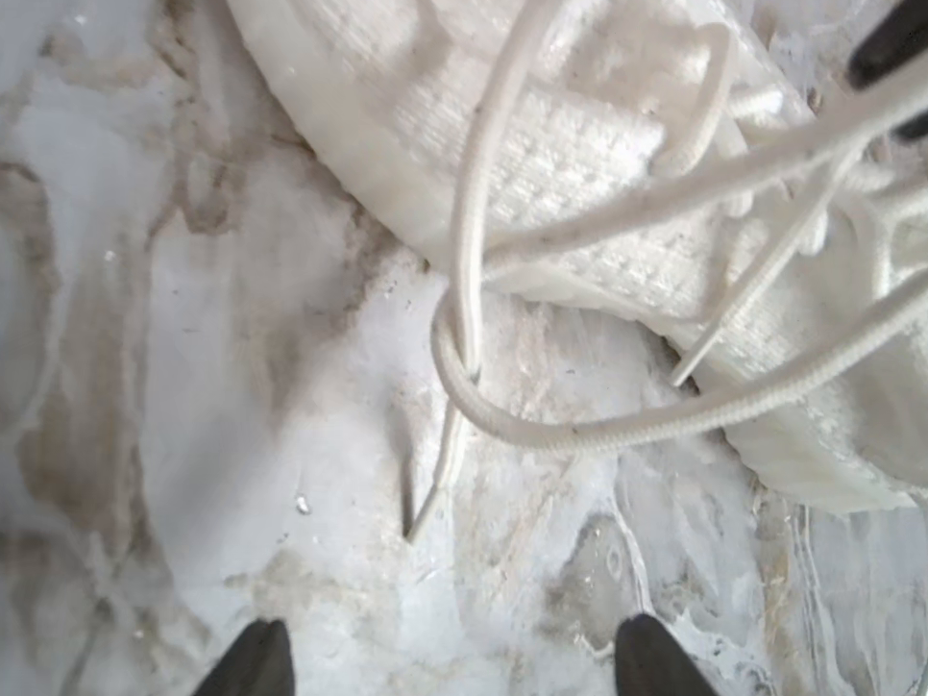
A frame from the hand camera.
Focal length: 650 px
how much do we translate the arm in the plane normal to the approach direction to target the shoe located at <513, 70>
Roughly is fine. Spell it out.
Right: one centimetre / up: seven centimetres
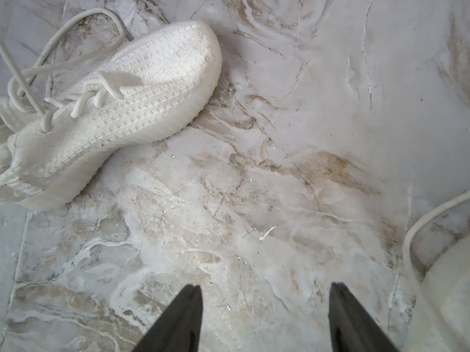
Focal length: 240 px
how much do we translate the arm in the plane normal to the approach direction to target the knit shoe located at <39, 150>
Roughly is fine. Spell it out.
Left: eighteen centimetres / up: one centimetre
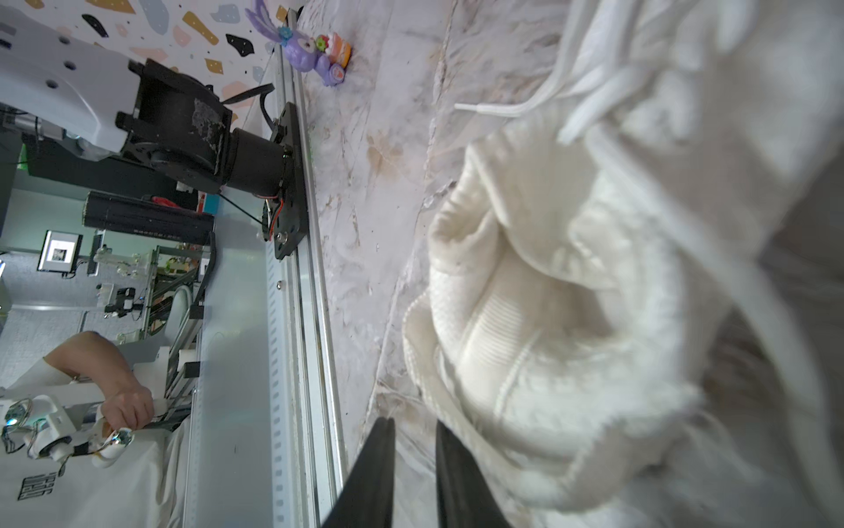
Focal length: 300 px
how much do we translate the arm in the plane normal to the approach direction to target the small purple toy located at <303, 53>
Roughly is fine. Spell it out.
Left: eleven centimetres / up: thirteen centimetres
